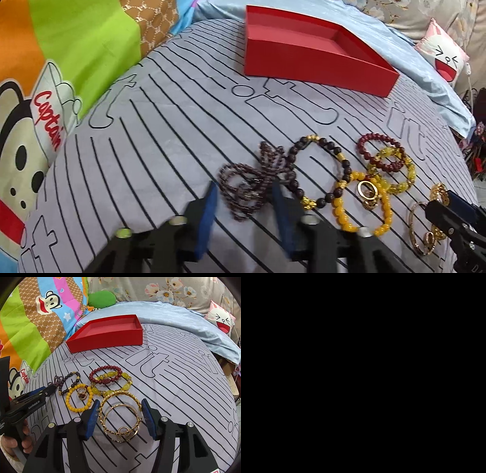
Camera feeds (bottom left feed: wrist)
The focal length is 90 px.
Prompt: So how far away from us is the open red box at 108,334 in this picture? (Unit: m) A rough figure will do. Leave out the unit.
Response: 0.23

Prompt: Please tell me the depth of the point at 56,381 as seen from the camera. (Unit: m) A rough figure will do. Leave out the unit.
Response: 0.19

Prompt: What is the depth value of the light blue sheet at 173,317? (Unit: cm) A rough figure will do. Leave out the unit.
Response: 38

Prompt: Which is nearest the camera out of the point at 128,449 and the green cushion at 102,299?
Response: point at 128,449

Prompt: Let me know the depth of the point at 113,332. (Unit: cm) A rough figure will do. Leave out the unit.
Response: 23

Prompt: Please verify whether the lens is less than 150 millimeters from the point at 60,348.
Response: no

